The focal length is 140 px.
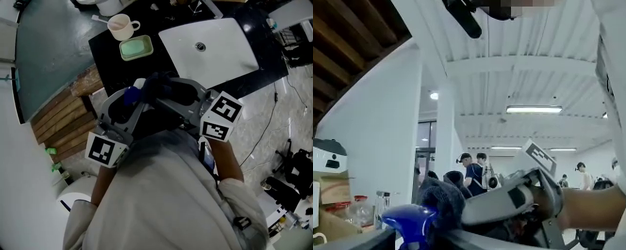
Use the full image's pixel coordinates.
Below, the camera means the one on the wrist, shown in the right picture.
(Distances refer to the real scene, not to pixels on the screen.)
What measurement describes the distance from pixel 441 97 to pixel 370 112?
125.9 cm

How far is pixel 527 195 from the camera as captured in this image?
0.514 ft

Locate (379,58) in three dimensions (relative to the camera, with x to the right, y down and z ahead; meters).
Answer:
(-1.006, -0.881, 1.495)

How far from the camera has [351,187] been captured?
102.5 cm

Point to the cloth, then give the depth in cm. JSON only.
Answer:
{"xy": [442, 197], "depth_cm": 10.4}

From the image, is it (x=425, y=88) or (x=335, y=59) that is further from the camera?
(x=425, y=88)

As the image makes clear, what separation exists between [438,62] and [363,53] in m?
0.966

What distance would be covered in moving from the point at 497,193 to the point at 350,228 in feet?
2.933

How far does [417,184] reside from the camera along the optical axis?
67.65 inches

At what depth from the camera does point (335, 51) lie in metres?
1.087

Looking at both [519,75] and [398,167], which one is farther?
[519,75]

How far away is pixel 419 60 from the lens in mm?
1641

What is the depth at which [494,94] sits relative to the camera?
10.605ft

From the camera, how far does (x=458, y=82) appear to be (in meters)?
2.785

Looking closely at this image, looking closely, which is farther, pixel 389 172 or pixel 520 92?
pixel 520 92

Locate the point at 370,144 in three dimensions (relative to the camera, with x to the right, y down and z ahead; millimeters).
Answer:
(-1010, 163, 1221)

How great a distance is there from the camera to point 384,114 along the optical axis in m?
1.355

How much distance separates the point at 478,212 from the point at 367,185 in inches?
56.67
